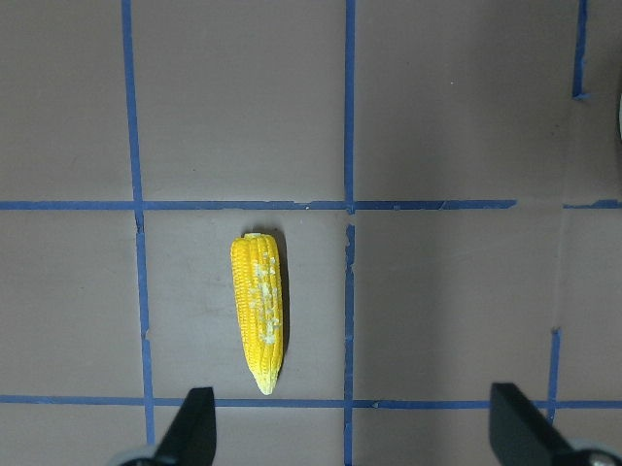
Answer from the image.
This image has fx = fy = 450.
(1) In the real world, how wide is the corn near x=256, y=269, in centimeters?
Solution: 4.8 centimeters
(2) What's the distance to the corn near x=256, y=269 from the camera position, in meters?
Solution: 0.469 meters
